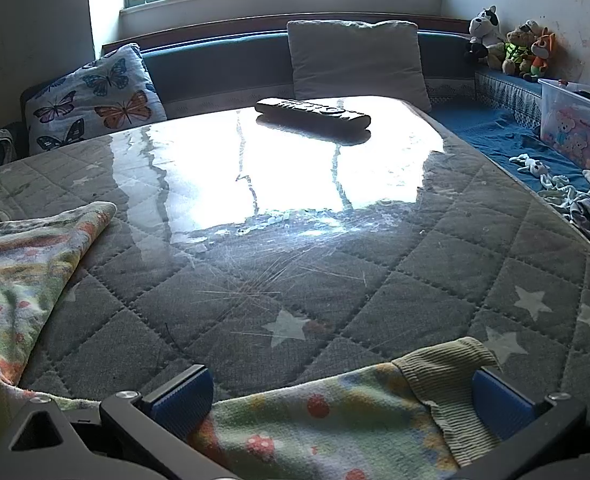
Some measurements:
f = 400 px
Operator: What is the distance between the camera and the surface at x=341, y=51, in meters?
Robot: About 1.611 m
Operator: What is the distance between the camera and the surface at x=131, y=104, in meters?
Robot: About 1.494 m
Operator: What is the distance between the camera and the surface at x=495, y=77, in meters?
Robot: About 1.558 m
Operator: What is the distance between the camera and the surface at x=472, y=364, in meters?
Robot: About 0.131 m
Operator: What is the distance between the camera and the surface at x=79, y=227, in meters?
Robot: About 0.269 m
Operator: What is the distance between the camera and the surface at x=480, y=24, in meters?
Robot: About 1.685 m
